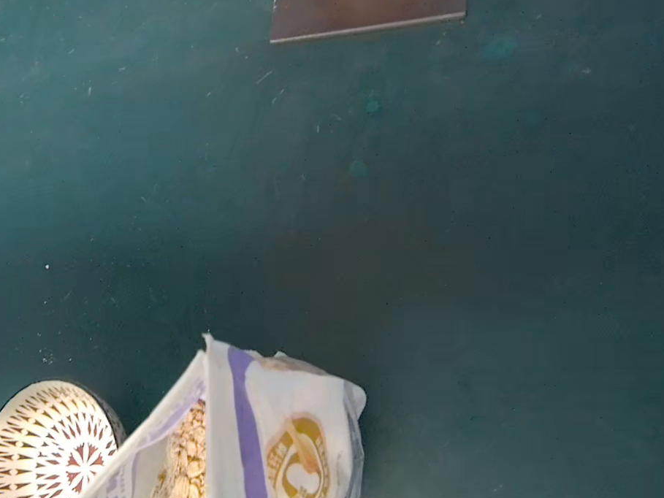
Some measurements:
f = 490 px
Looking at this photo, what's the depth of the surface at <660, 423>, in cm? 30.3 centimeters
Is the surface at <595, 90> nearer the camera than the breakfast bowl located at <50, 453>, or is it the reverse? The breakfast bowl located at <50, 453>
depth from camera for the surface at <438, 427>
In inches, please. 12.3 inches
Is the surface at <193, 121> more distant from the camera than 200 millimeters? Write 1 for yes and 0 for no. 1
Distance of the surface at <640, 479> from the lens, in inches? 11.7 inches
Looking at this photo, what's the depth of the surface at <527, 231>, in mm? 343 millimeters
